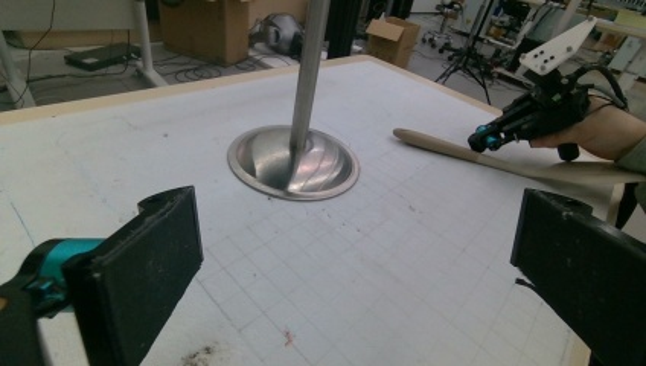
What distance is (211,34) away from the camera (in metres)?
2.12

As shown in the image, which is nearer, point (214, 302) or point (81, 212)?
point (214, 302)

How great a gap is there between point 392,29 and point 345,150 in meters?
2.51

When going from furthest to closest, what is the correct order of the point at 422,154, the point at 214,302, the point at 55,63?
1. the point at 55,63
2. the point at 422,154
3. the point at 214,302

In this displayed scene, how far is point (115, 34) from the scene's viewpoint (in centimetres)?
202.3

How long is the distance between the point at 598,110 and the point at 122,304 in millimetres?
511

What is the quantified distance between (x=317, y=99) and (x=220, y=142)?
0.660 feet

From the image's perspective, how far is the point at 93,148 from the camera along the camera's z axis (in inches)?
13.16

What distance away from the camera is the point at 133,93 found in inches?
17.35

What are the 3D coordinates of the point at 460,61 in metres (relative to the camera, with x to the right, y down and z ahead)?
(1.219, -1.074, 2.921)

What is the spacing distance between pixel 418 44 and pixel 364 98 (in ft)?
11.33

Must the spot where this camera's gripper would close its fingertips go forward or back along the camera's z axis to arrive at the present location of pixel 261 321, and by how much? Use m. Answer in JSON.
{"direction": "forward", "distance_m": 0.108}

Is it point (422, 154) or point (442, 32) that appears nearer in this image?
point (422, 154)

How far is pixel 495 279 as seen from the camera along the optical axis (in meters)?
0.29

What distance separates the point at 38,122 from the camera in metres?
0.35

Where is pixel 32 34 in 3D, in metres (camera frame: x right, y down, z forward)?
(-1.635, -0.836, 1.850)

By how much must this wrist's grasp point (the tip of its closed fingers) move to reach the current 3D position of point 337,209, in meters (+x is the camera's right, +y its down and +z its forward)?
(0.004, 0.019, 0.212)

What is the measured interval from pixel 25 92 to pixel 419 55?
10.307 feet

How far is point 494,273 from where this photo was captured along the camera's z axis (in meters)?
0.29

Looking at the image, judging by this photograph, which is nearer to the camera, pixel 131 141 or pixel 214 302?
pixel 214 302

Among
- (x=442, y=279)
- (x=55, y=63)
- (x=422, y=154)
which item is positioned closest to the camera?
(x=442, y=279)

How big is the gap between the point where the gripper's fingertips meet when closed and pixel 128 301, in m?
0.07

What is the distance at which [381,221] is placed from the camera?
322mm

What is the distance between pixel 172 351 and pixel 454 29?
4068 millimetres

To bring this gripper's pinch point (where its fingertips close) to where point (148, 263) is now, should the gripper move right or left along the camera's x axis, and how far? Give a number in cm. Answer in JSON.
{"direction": "left", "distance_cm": 4.4}

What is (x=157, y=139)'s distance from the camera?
1.202 ft

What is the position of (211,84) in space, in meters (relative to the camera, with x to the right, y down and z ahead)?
(-0.171, -0.150, 0.502)
